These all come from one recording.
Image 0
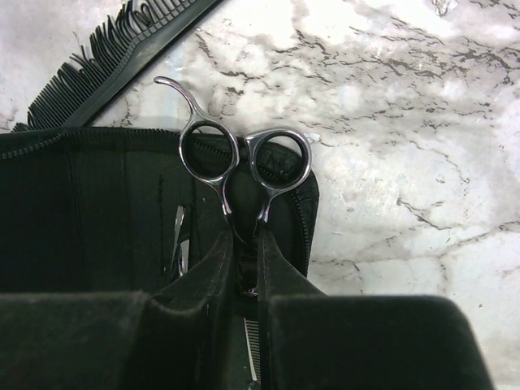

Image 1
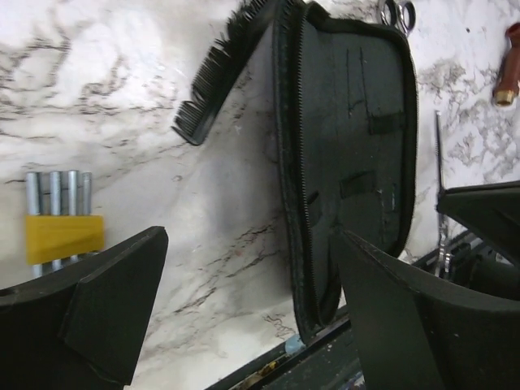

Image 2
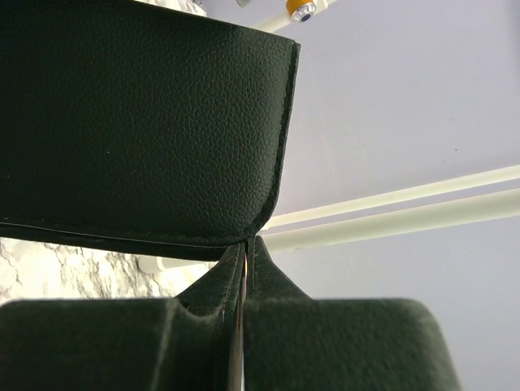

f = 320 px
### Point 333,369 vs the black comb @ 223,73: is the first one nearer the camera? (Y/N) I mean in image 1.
N

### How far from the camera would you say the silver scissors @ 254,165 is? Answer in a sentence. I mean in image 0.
From where the picture was taken, the silver scissors @ 254,165 are about 14.1 centimeters away.

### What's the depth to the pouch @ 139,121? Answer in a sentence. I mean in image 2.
The estimated depth of the pouch @ 139,121 from the camera is 12.1 centimeters.

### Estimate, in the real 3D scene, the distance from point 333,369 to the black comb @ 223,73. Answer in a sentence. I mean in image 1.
Measured point to point, point 333,369 and the black comb @ 223,73 are 28.3 centimeters apart.

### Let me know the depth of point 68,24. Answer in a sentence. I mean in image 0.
Looking through the camera, point 68,24 is about 12.6 centimeters away.

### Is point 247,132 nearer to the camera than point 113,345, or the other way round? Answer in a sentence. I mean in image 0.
Of the two, point 113,345 and point 247,132, the one nearest the camera is point 113,345.

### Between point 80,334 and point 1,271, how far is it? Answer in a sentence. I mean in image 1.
The real-world distance between point 1,271 and point 80,334 is approximately 9.9 centimeters.

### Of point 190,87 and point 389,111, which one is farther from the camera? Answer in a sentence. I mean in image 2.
For point 389,111 versus point 190,87, the deeper object is point 389,111.

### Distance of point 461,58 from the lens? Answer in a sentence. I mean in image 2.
Along the camera's viewing axis, point 461,58 is 62.9 centimeters out.

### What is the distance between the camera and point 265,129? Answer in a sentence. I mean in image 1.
The image puts point 265,129 at a depth of 22.1 centimeters.

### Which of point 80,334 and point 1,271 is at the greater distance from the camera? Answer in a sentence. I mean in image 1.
Of point 80,334 and point 1,271, the more remote from the camera is point 1,271.

